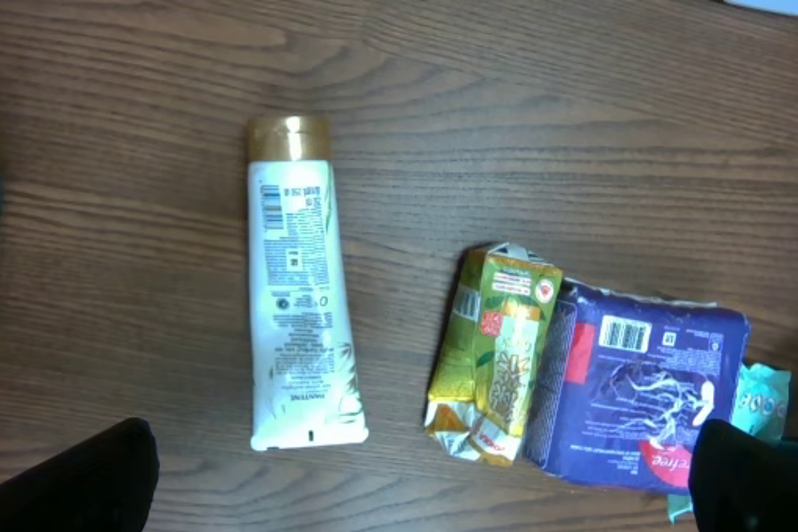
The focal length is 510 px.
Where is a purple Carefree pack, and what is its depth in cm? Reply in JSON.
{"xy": [643, 353], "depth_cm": 31.7}
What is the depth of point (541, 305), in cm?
31.4
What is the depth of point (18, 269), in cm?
31.2
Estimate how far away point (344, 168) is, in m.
0.336
